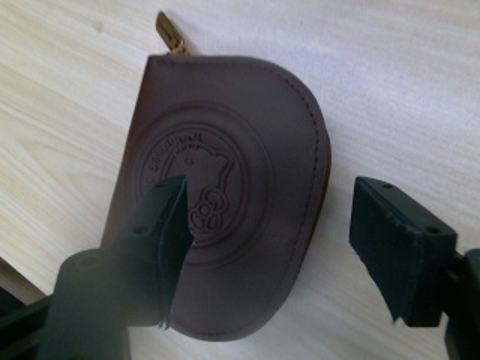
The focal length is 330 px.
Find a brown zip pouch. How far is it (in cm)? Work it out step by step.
Position in the image: (227, 131)
Opposite edges: (184, 331), (252, 59)
Apparent size = √((252 - 184)² + (331 - 59)²) = 280 px
Real size ≈ 10.6 cm
Depth = focal length × real size / apparent size = 330 × 10.6 / 280 = 12.5 cm
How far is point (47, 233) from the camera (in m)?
0.187
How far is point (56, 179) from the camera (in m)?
0.184
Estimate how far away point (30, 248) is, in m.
0.191
